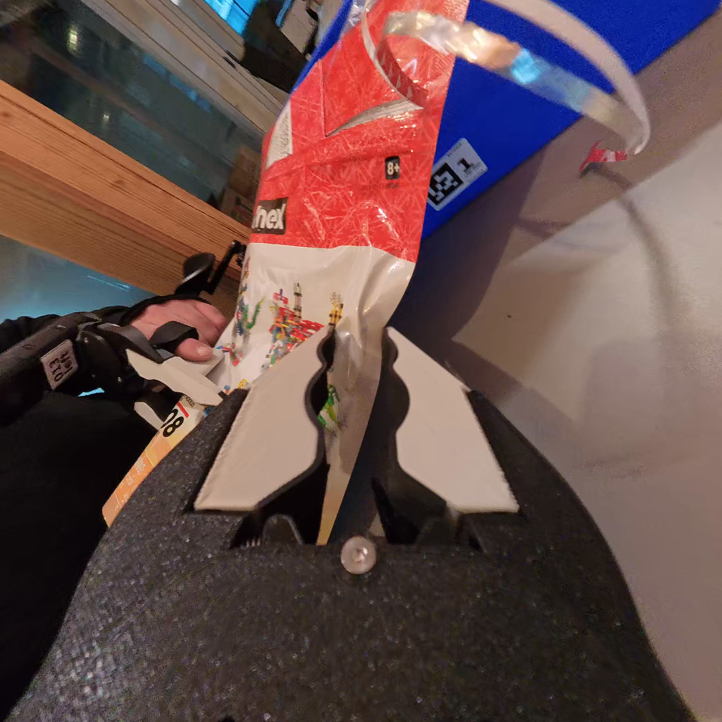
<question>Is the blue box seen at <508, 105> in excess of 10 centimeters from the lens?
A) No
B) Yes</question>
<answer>B) Yes</answer>
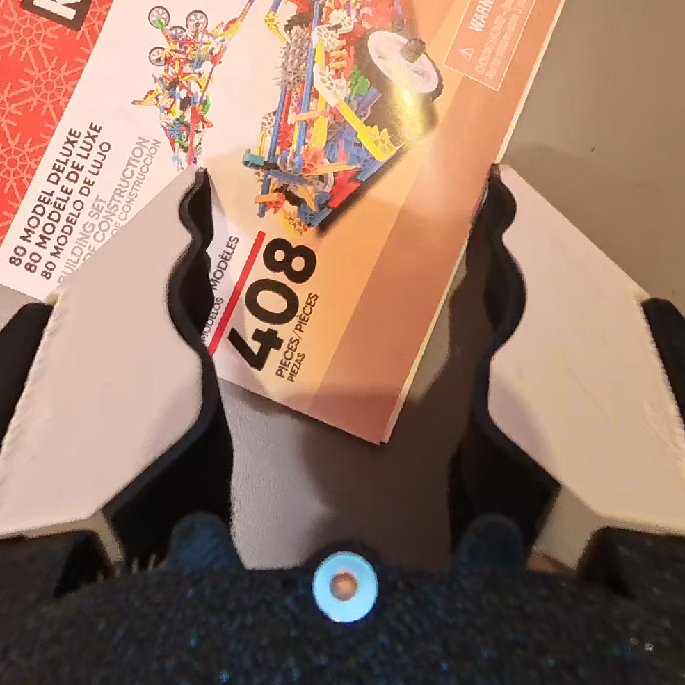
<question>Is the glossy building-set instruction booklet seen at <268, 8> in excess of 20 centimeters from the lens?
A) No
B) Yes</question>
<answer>A) No</answer>
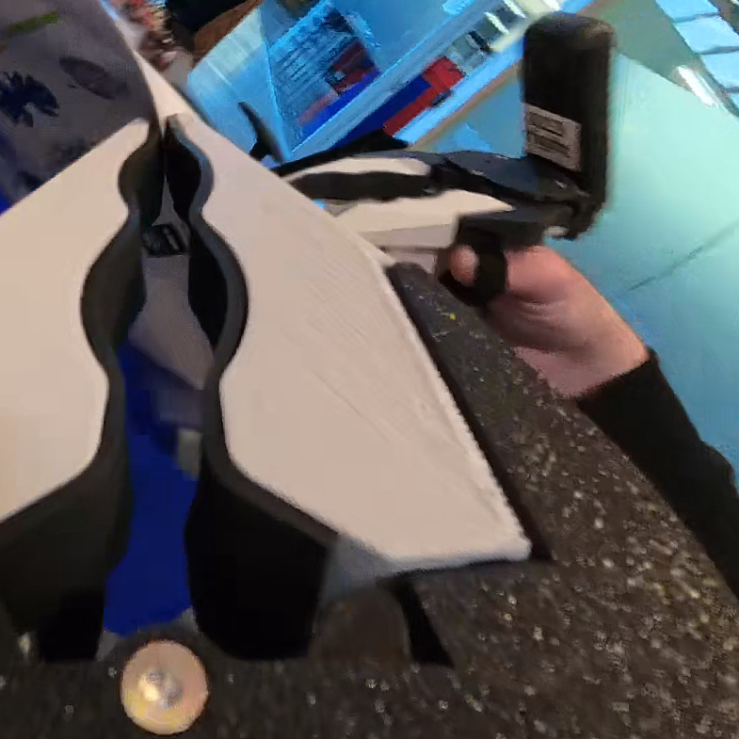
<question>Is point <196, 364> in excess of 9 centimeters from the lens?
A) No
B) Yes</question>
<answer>B) Yes</answer>
